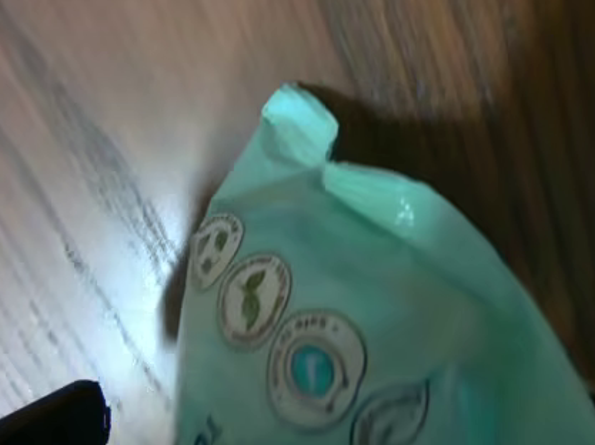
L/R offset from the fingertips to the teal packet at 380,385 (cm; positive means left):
-0.7
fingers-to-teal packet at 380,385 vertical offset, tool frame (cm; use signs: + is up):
3.6
